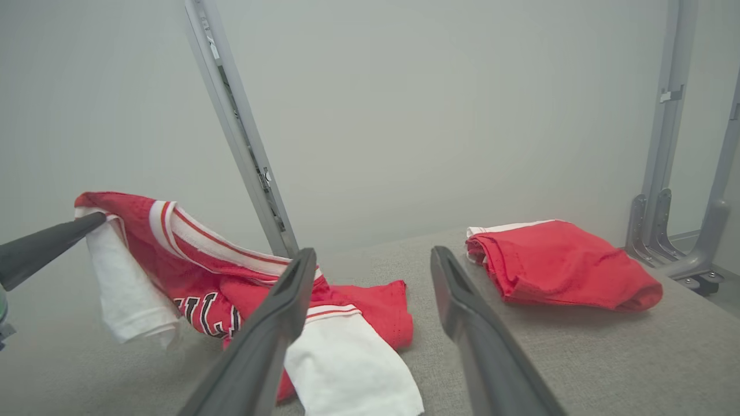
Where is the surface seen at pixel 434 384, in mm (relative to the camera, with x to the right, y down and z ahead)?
(51, 121, 225)

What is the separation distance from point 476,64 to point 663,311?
0.57 metres

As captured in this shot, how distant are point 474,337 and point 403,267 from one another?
1.074 ft

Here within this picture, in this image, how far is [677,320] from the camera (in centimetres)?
23.7

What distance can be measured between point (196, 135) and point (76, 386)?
1.779 feet

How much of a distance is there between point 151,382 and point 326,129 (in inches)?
22.23

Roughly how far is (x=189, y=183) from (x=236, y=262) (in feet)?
1.78

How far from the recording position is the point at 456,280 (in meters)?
0.09

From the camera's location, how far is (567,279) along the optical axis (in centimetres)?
24.2

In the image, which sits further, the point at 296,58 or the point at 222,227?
the point at 222,227

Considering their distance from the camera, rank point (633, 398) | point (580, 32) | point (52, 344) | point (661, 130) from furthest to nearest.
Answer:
point (661, 130) → point (580, 32) → point (52, 344) → point (633, 398)

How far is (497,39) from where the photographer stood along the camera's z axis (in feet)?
1.97

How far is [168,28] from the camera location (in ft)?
1.89

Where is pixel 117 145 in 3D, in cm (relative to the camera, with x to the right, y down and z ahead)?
(-59.4, -20.2, 65.9)

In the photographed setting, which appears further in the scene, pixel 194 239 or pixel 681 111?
pixel 681 111

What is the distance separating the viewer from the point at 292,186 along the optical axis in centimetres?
72.6

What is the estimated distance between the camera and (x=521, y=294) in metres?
0.24

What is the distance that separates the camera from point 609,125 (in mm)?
670

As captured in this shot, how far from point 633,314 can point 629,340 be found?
3.6 centimetres

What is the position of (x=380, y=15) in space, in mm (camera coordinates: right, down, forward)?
(23, -444, 582)

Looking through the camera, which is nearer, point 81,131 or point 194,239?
point 194,239

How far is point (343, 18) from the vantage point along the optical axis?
0.58 meters

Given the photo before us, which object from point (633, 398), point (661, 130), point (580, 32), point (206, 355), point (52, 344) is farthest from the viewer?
point (661, 130)
